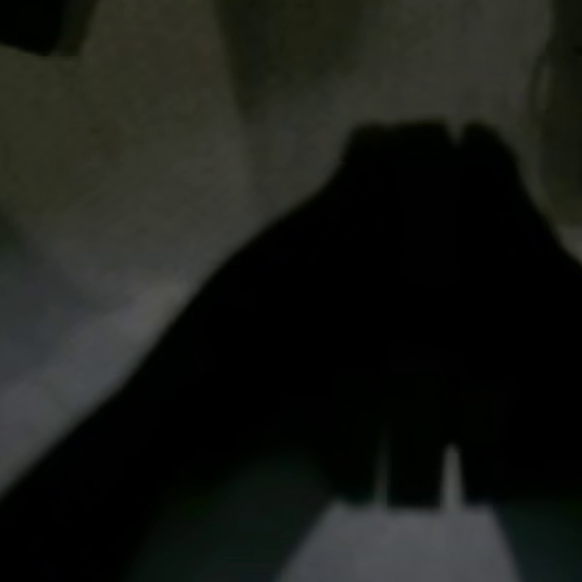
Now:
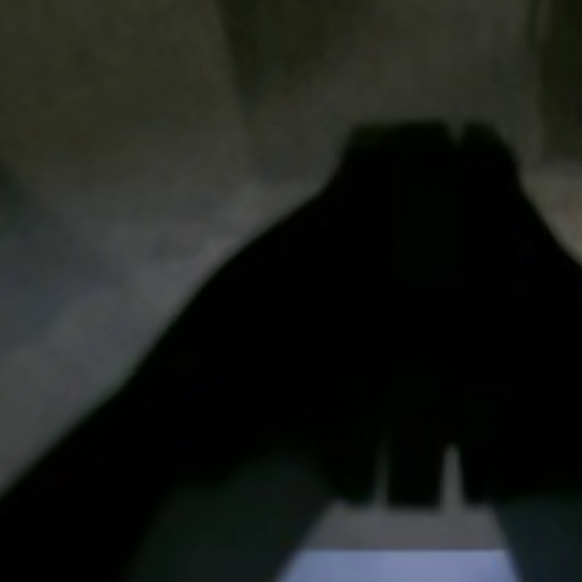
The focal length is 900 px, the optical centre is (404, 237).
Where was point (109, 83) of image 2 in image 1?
[124, 151]
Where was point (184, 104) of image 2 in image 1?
[196, 172]
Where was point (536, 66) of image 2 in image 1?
[537, 136]
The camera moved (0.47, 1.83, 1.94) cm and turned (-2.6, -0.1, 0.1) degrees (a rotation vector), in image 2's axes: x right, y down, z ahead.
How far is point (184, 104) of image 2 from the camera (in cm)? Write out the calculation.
In image 1: (196, 172)
Lens distortion: small
With the camera's turn undone = (196, 172) rotated by (2.6, 0.1, -0.1) degrees = (197, 131)
Parallax in y = 131 - 104 = 27 px
Pixels from centre = 131 - 237 = -106 px
Depth = (focal length * move down - pixels from centre * move ahead) / parallax = (900 * 1.83 - (-106) * 1.94) / 27 = (1647 - (-205.64)) / 27 = 1852.64 / 27 = 68.6 cm
